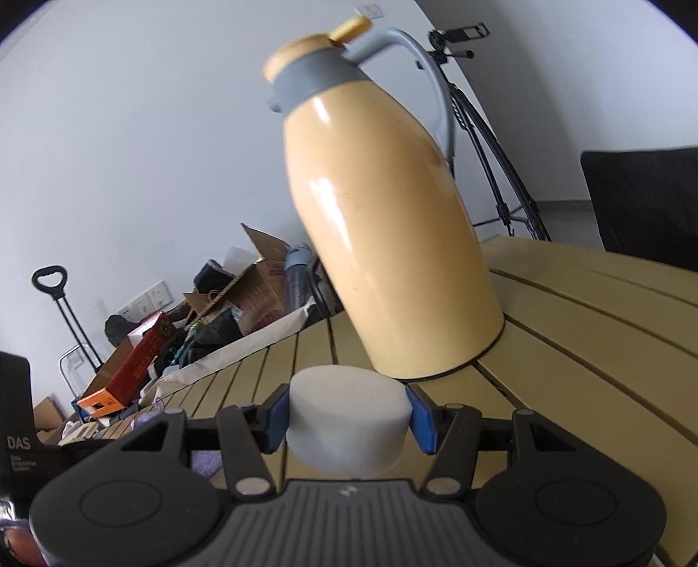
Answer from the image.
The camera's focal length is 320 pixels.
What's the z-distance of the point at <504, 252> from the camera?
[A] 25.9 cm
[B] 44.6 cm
[B]
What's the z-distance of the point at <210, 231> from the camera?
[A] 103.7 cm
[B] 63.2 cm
[A]
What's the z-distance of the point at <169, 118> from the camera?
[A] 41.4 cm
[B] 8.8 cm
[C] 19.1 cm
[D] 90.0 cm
[D]
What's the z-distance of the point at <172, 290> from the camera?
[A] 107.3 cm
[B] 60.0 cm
[A]
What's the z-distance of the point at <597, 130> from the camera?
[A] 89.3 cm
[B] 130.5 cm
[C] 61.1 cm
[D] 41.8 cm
[B]
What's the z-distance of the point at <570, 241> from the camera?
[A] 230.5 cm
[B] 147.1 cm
[B]
